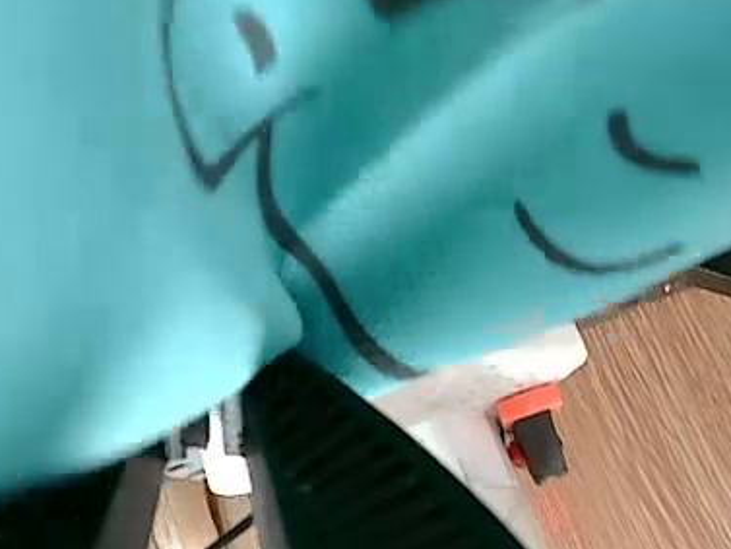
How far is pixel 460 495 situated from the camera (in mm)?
97

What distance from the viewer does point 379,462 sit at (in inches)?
4.02

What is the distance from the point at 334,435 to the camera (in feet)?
0.351

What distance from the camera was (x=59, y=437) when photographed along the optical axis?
0.334 ft

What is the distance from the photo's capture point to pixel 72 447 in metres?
0.104

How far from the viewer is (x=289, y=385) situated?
11.7 cm

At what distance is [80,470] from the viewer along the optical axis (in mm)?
105

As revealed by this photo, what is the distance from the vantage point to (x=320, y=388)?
0.117 m
